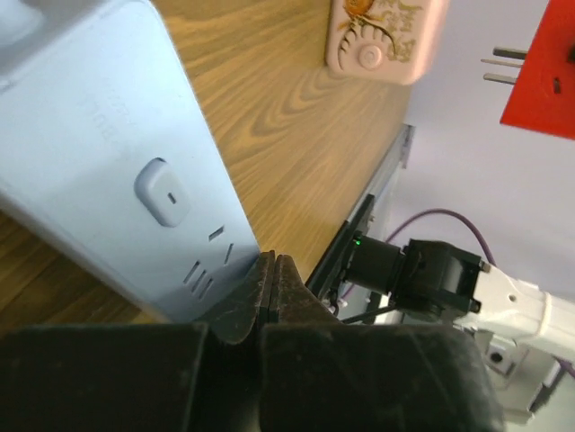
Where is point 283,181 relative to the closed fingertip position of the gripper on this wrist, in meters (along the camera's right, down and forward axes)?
(0.002, -0.040, 0.066)

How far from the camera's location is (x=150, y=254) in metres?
0.084

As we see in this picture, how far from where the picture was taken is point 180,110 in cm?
7.4

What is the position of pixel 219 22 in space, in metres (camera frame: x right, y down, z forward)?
(-0.025, -0.070, 0.123)

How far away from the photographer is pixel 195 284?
106 millimetres

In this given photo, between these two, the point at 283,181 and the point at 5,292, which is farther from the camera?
the point at 283,181

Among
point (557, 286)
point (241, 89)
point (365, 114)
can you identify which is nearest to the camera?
point (241, 89)

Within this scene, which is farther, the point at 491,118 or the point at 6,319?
the point at 491,118

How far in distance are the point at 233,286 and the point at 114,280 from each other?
0.055m

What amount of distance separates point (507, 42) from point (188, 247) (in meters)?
0.572

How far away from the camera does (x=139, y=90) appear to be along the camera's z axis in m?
0.064

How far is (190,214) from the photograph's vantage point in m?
0.091

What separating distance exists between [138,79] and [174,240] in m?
0.040

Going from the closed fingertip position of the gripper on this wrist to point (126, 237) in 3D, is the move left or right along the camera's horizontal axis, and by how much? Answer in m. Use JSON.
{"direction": "left", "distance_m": 0.029}

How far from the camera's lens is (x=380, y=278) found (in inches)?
15.83

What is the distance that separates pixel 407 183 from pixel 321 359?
2.340ft

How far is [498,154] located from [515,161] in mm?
29

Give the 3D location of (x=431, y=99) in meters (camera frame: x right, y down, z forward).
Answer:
(0.234, -0.201, 0.578)

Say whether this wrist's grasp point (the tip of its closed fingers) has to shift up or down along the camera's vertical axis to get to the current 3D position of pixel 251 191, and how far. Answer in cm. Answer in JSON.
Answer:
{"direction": "up", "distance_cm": 3.2}

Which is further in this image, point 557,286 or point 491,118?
point 557,286

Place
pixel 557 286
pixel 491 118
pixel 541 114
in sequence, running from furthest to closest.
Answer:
pixel 557 286
pixel 491 118
pixel 541 114

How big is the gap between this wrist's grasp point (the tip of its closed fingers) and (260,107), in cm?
7.2

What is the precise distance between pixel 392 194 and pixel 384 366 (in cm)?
70.8

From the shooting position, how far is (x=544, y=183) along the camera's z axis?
0.572m

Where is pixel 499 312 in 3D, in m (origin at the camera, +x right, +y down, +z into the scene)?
(0.211, 0.092, 0.351)

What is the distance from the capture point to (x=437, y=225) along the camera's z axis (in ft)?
2.390

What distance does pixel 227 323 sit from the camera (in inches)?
3.00
